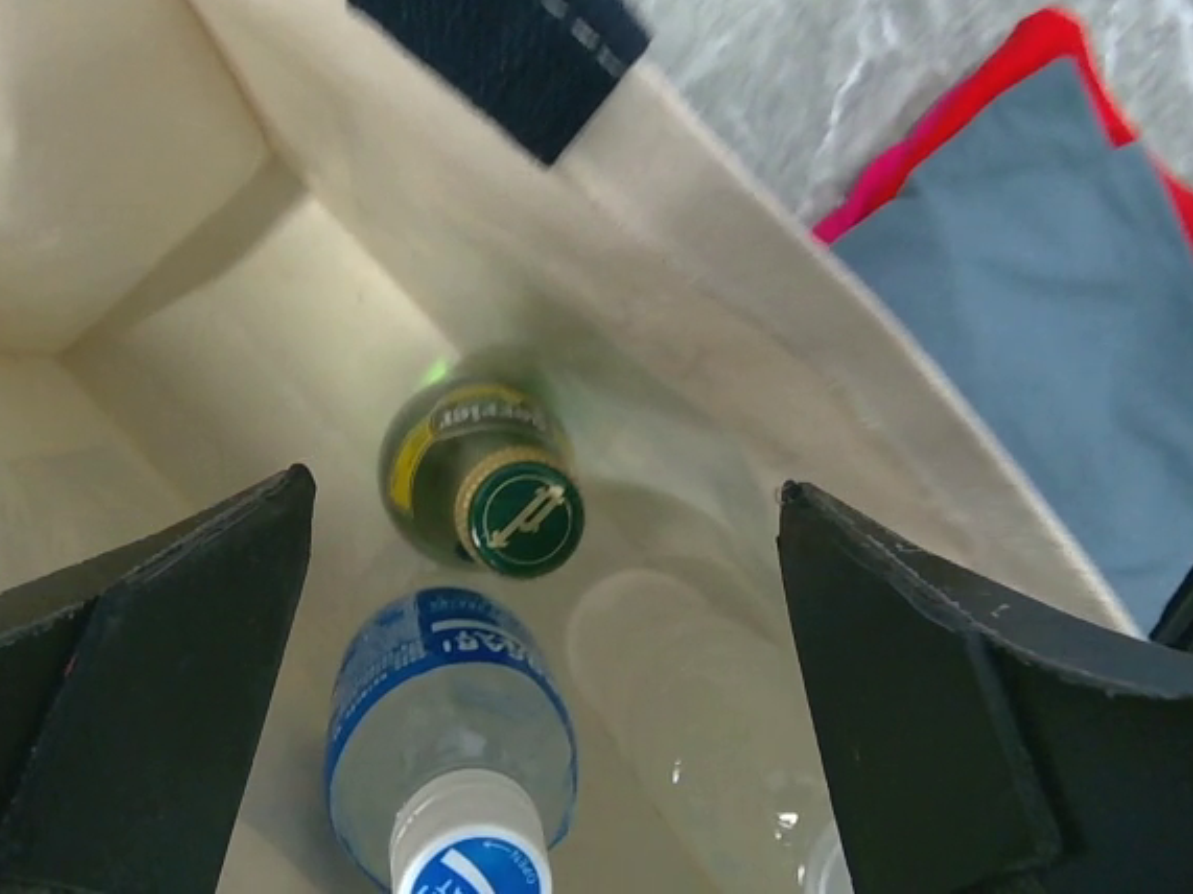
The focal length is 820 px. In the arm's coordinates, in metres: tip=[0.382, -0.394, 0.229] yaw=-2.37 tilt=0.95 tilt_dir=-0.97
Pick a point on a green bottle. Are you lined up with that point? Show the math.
Green bottle: at (479, 487)
Spot straight below the gripper: (523, 487)
Offset right in the image ≈ -0.008 m
Offset up in the image ≈ 0.000 m
Image right, in the arm's axes = (cos(yaw), sin(yaw)) = (cos(-2.37), sin(-2.37)) = (-0.717, -0.697)
Image up, in the arm's axes = (-sin(yaw), cos(yaw)) = (0.697, -0.717)
Move = offset right * image right + offset up * image up = -0.008 * (-0.717, -0.697) + 0.000 * (0.697, -0.717) = (0.006, 0.006) m
Target = tip + move = (0.382, -0.394) + (0.006, 0.006) = (0.388, -0.388) m
Distance to move = sqrt(0.006^2 + 0.006^2) = 0.008 m
Lined up (within 0.02 m)? 0.008 < 0.02, so yes
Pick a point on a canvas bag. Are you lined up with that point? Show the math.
Canvas bag: at (209, 214)
Spot straight below the gripper: (523, 487)
Offset right in the image ≈ -0.096 m
Offset up in the image ≈ 0.093 m
Image right, in the arm's axes = (cos(yaw), sin(yaw)) = (cos(-2.37), sin(-2.37)) = (-0.717, -0.697)
Image up, in the arm's axes = (-sin(yaw), cos(yaw)) = (0.697, -0.717)
Move = offset right * image right + offset up * image up = -0.096 * (-0.717, -0.697) + 0.093 * (0.697, -0.717) = (0.134, 0.000) m
Target = tip + move = (0.382, -0.394) + (0.134, 0.000) = (0.516, -0.394) m
Distance to move = sqrt(0.134^2 + 0.000^2) = 0.134 m
Lined up (within 0.02 m)? 0.134 >= 0.02, so no
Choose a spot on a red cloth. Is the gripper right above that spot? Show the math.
Red cloth: at (1049, 36)
Spot straight below the gripper: (523, 487)
Offset right in the image ≈ 0.256 m
Offset up in the image ≈ 0.193 m
Image right, in the arm's axes = (cos(yaw), sin(yaw)) = (cos(-2.37), sin(-2.37)) = (-0.717, -0.697)
Image up, in the arm's axes = (-sin(yaw), cos(yaw)) = (0.697, -0.717)
Move = offset right * image right + offset up * image up = 0.256 * (-0.717, -0.697) + 0.193 * (0.697, -0.717) = (-0.049, -0.317) m
Target = tip + move = (0.382, -0.394) + (-0.049, -0.317) = (0.333, -0.711) m
Distance to move = sqrt((-0.049)^2 + (-0.317)^2) = 0.321 m
Lined up (within 0.02 m)? 0.321 >= 0.02, so no
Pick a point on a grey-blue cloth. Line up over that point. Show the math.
Grey-blue cloth: at (1031, 255)
Spot straight below the gripper: (523, 487)
Offset right in the image ≈ 0.241 m
Offset up in the image ≈ 0.092 m
Image right, in the arm's axes = (cos(yaw), sin(yaw)) = (cos(-2.37), sin(-2.37)) = (-0.717, -0.697)
Image up, in the arm's axes = (-sin(yaw), cos(yaw)) = (0.697, -0.717)
Move = offset right * image right + offset up * image up = 0.241 * (-0.717, -0.697) + 0.092 * (0.697, -0.717) = (-0.109, -0.234) m
Target = tip + move = (0.382, -0.394) + (-0.109, -0.234) = (0.273, -0.628) m
Distance to move = sqrt((-0.109)^2 + (-0.234)^2) = 0.258 m
Lined up already (within 0.02 m)? 0.258 >= 0.02, so no
